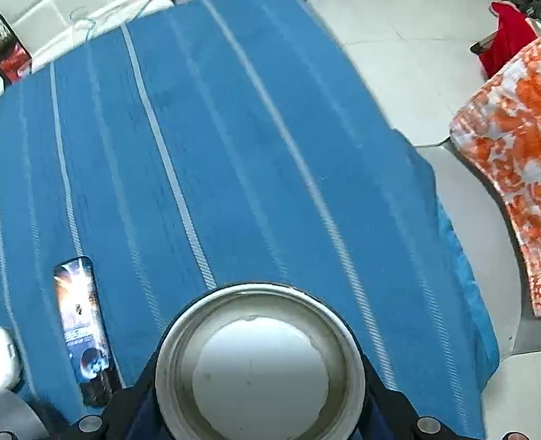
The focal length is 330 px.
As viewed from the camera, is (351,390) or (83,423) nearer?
(83,423)

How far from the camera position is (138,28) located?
21.2cm

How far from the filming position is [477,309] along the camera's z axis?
1.327 feet

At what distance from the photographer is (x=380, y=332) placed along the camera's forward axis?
0.15 m

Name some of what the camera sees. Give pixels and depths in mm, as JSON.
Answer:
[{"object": "steel cup", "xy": [262, 381], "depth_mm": 92}, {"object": "blue striped cloth", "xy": [241, 137], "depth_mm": 179}]

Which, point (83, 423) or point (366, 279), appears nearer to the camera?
point (83, 423)

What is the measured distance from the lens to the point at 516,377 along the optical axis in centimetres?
74.6

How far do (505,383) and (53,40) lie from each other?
1663 millimetres

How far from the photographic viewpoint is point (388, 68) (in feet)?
3.61

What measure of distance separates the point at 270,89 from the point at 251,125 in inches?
1.12

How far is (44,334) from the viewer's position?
0.493 ft

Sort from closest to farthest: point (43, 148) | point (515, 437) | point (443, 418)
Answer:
1. point (515, 437)
2. point (443, 418)
3. point (43, 148)

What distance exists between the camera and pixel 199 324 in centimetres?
9.6

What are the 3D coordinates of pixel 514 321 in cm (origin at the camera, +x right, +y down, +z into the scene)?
(41.1, 14.8, 41.7)

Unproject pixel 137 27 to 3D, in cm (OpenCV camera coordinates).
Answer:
(-10.0, -15.7, 21.2)

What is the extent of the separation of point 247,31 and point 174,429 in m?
0.23

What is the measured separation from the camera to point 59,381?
0.468 feet

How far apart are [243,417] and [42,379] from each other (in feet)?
0.47
